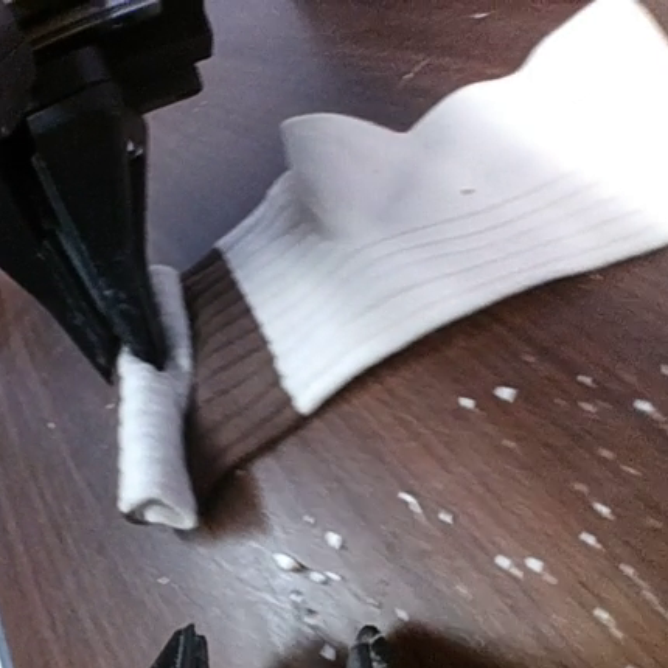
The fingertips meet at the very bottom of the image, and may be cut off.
Aligning the fingers with the ribbed cream-white fabric sock at (x=577, y=163), as seen in the wrist camera, takes a vertical move of 90mm up.
To line the gripper up with the ribbed cream-white fabric sock at (x=577, y=163), it needs to move 76mm right.
The ribbed cream-white fabric sock at (x=577, y=163) is at a depth of 111mm.
